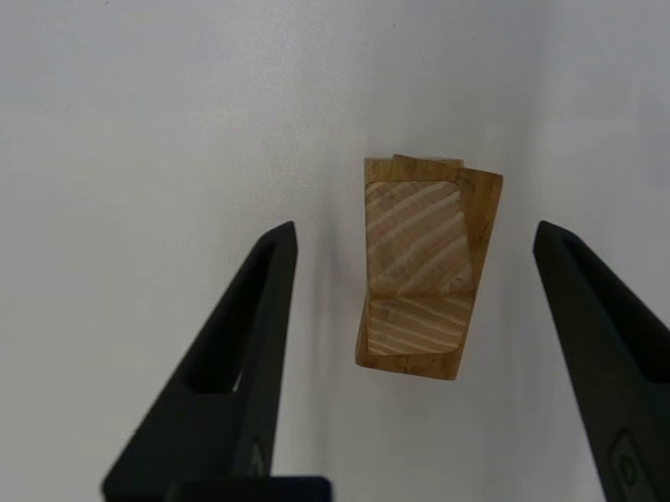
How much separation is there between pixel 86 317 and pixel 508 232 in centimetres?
15.3

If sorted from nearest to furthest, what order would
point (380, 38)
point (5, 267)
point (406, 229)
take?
point (406, 229)
point (380, 38)
point (5, 267)

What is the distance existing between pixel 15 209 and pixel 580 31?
19.8 centimetres

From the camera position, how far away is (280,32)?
0.531 feet

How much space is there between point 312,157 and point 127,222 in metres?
0.067

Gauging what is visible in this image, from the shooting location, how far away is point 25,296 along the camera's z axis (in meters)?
0.185

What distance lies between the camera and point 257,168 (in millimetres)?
171

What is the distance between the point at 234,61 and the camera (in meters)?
0.165

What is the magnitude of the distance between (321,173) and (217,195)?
0.118 ft

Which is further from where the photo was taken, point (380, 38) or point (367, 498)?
point (367, 498)

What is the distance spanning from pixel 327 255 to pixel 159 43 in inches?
3.42

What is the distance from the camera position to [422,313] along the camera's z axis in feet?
0.415

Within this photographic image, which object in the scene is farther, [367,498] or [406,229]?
[367,498]

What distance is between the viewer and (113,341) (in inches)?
7.34

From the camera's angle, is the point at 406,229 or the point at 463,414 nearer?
the point at 406,229

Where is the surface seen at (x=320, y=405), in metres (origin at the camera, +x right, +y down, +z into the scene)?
(-0.005, 0.059, 0.188)

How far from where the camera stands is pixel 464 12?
0.515ft

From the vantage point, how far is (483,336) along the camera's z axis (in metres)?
0.178

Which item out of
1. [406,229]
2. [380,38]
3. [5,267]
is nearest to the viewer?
[406,229]

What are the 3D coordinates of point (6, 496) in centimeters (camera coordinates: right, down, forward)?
(-12.5, 9.5, 20.2)

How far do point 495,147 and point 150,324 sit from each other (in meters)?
0.137

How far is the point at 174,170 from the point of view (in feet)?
0.567

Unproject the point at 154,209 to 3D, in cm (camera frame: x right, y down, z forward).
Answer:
(-6.1, -1.4, 17.6)
